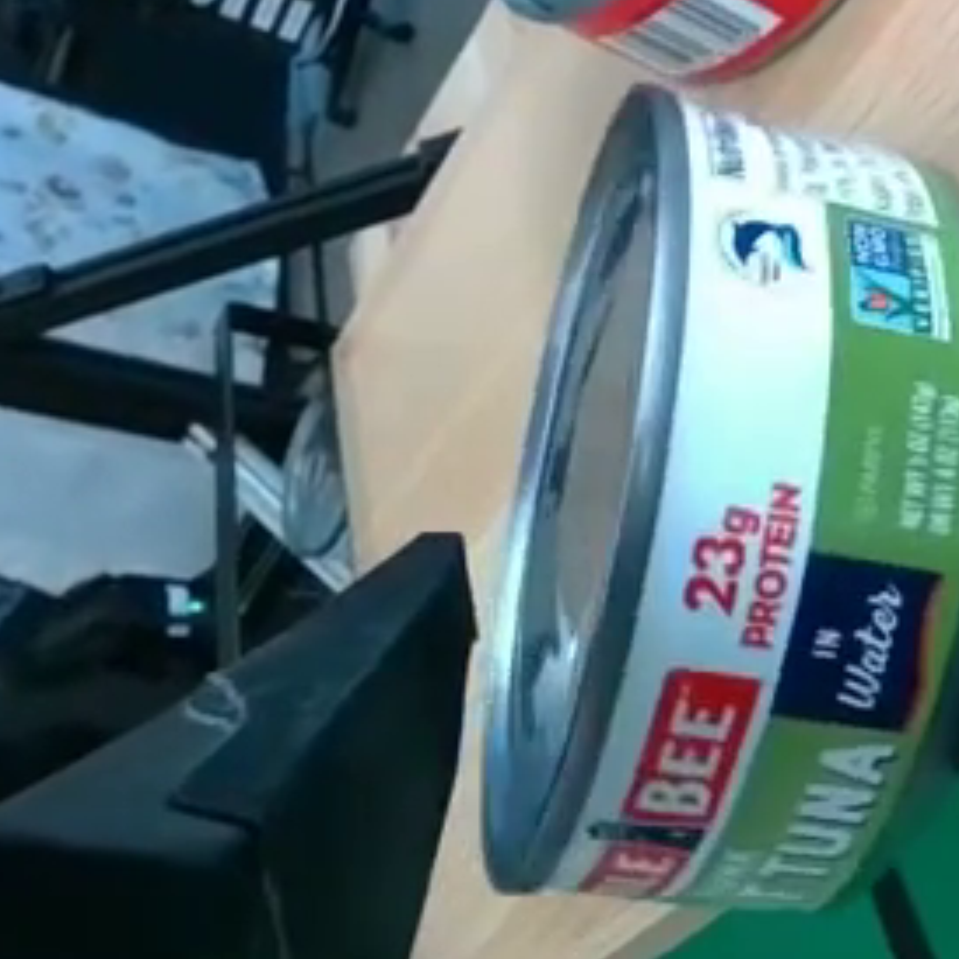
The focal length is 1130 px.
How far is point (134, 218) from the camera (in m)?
3.623
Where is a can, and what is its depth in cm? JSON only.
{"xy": [761, 544], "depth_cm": 8.7}
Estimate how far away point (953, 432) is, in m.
0.091
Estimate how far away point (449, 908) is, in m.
0.231
